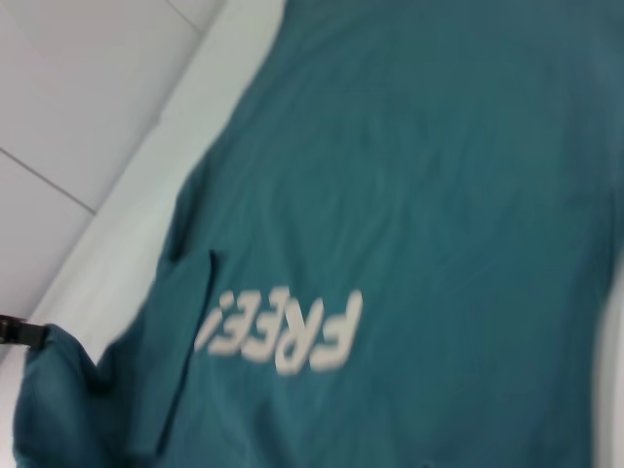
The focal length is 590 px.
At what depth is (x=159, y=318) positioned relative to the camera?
0.524 meters

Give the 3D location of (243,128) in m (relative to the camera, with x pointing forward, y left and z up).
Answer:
(0.681, 0.085, 0.125)

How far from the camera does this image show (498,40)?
1.377 ft

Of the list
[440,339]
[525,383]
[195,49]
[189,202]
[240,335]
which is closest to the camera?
[525,383]

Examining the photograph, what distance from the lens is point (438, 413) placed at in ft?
0.922

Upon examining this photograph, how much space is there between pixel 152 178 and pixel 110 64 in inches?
10.77

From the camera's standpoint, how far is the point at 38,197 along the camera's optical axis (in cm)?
90.9

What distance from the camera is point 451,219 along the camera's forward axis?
346 mm

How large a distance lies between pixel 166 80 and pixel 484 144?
0.814 meters

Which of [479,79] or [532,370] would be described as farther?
[479,79]

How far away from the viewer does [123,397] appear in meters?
0.507

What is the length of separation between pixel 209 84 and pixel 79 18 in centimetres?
25.3

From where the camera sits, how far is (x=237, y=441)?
37.7 cm

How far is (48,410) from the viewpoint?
45.1 cm

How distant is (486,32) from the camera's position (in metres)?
0.436

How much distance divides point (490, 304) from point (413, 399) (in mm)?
61

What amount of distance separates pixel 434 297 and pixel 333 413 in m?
0.085

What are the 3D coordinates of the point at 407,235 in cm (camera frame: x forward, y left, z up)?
(36.8, -5.6, 0.1)

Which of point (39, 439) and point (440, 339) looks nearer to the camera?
point (440, 339)

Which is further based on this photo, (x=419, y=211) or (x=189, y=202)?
(x=189, y=202)

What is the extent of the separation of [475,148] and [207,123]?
51.1cm

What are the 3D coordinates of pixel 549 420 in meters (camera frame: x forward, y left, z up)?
(0.242, -0.094, -0.075)

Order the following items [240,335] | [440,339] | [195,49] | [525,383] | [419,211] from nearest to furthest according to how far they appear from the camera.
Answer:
[525,383] < [440,339] < [419,211] < [240,335] < [195,49]
